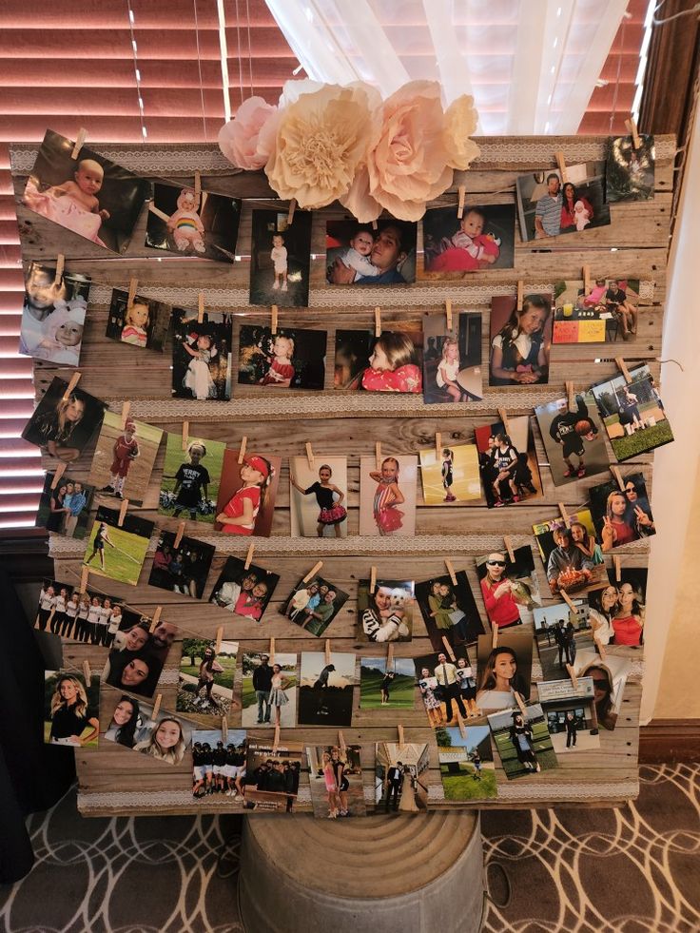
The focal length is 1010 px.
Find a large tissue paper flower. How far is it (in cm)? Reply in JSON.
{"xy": [320, 145], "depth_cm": 149.4}
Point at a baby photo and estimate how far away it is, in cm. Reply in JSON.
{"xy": [86, 193], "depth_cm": 158.8}
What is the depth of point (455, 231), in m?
1.615
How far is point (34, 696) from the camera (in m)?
2.055
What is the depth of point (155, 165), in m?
1.601
